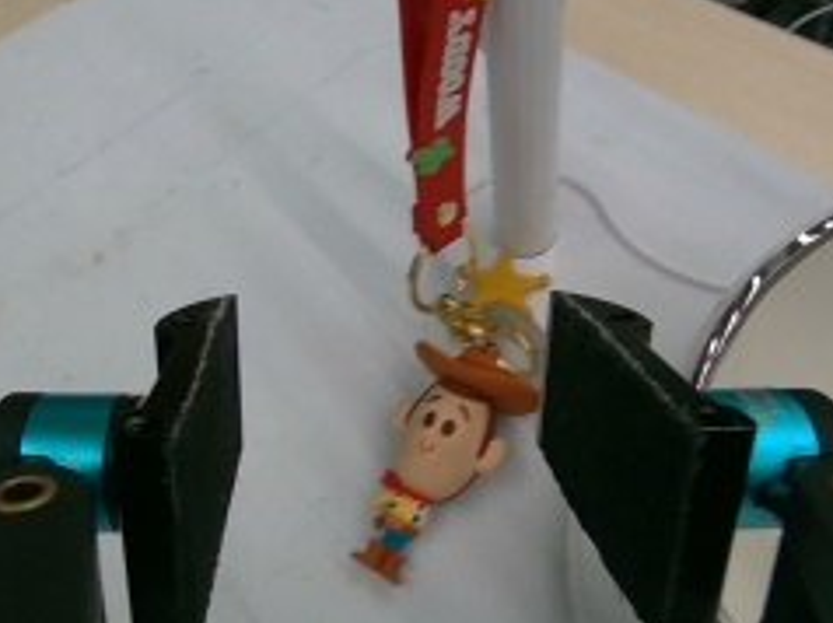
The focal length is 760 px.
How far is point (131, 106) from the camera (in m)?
0.37
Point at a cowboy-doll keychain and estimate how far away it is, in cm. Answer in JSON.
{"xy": [481, 369], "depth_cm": 21.5}
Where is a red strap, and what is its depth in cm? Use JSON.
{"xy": [446, 40], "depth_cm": 17.3}
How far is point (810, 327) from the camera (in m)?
0.16
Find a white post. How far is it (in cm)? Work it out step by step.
Location: (523, 22)
Edge pixels: (493, 80), (559, 82)
Size in the image = sqrt((559 - 493)^2 + (82 - 80)^2) = 66 px
Real size: about 1.7 cm
Distance = focal length * real size / size in the image = 760 * 1.7 / 66 = 19.6 cm
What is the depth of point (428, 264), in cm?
27.6
